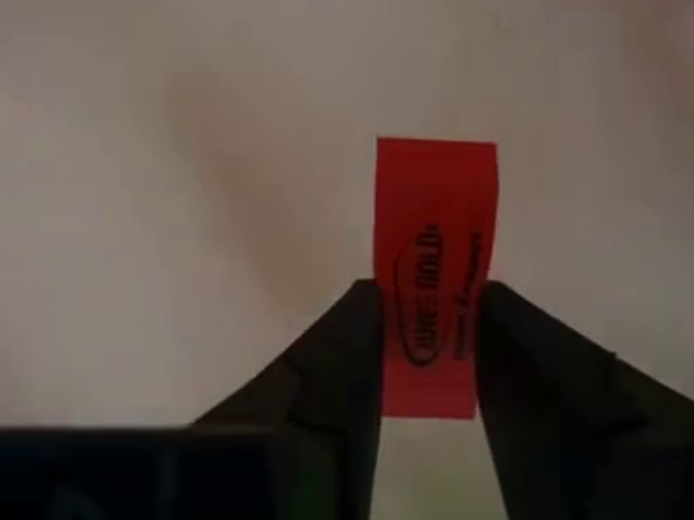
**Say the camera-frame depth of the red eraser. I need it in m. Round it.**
0.10

